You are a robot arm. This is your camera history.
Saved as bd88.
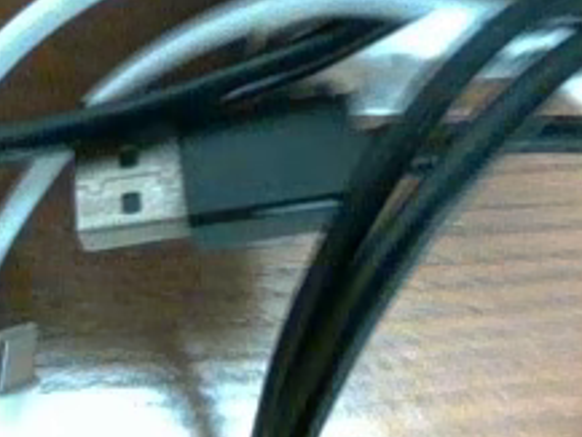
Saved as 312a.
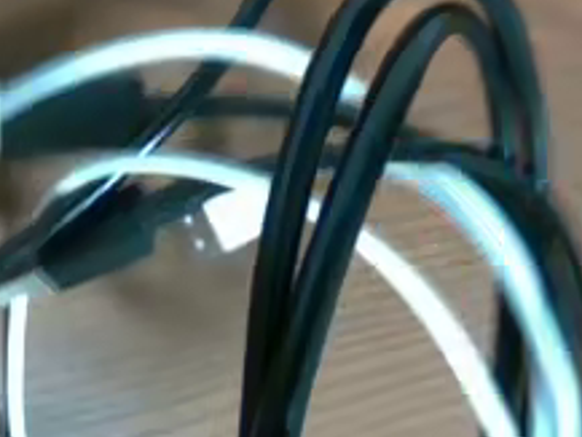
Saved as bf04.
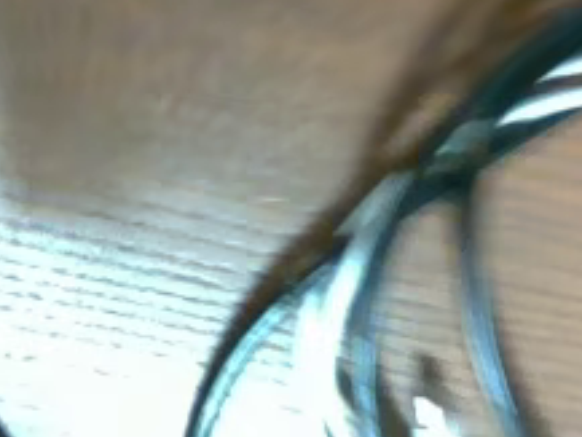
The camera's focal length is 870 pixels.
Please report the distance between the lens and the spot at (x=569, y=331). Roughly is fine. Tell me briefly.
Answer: I'd estimate 7 inches.
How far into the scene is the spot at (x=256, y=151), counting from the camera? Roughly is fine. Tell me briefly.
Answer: It's 6 inches away.
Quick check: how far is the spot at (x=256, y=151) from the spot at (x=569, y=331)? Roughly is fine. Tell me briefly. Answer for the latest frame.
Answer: It comes to 3 inches.
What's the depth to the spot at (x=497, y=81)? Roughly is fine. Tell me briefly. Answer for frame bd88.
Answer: That's 4 inches.
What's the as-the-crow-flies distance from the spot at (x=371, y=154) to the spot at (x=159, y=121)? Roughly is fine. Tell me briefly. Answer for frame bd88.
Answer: I'd say 1 inch.
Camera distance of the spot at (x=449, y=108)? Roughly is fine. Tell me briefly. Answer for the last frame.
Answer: Close to 6 inches.
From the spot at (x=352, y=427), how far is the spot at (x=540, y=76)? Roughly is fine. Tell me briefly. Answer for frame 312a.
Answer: Close to 5 inches.
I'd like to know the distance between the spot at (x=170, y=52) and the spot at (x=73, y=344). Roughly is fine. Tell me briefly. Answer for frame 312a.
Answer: I'd say 3 inches.
